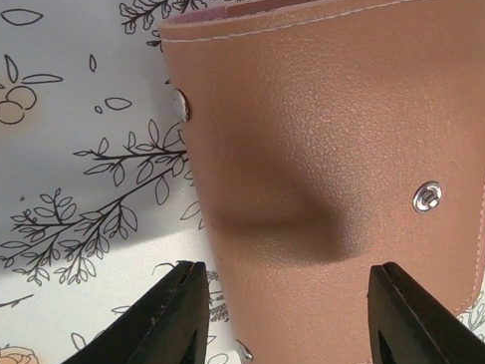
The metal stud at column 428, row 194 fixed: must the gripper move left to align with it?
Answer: Nope
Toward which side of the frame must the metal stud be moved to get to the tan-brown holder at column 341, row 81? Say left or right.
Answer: Left
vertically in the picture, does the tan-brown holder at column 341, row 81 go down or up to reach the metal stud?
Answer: Down
